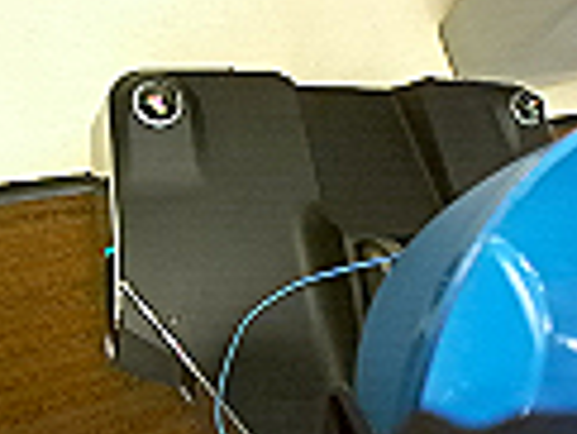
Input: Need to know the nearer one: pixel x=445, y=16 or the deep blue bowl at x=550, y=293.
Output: The deep blue bowl at x=550, y=293, by the look of it.
